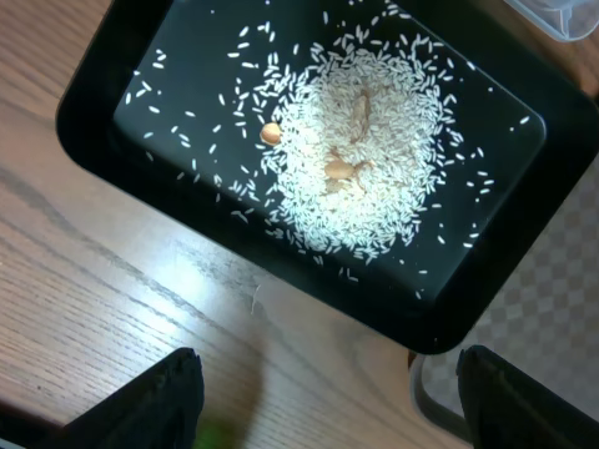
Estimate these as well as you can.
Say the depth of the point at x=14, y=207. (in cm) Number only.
27.0
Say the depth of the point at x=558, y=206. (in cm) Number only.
23.9
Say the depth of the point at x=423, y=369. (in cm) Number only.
30.5
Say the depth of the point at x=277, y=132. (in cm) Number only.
26.0
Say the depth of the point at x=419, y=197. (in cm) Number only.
27.3
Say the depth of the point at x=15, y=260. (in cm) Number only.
27.8
